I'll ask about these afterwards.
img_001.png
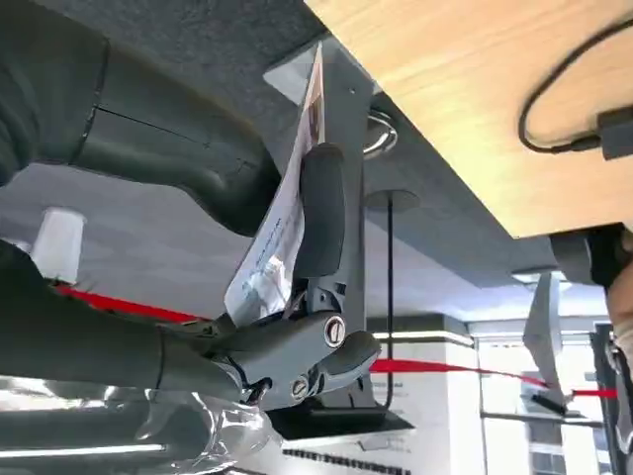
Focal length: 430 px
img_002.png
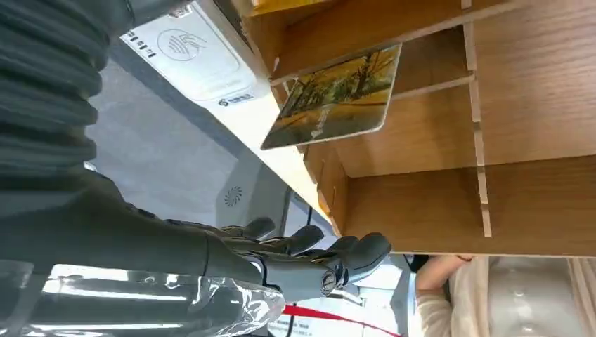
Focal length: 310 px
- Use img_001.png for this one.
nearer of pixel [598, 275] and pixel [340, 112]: pixel [598, 275]
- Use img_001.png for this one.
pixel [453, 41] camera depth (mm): 263
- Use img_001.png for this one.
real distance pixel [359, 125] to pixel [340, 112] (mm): 99
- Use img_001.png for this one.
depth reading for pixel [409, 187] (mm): 2190
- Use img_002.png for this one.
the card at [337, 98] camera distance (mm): 132
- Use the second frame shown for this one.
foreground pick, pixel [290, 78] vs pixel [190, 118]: pixel [290, 78]
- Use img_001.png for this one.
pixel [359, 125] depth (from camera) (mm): 1307
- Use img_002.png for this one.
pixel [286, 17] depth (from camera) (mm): 197
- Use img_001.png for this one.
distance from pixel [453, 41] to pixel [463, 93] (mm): 51
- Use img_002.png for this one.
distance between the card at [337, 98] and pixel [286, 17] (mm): 97
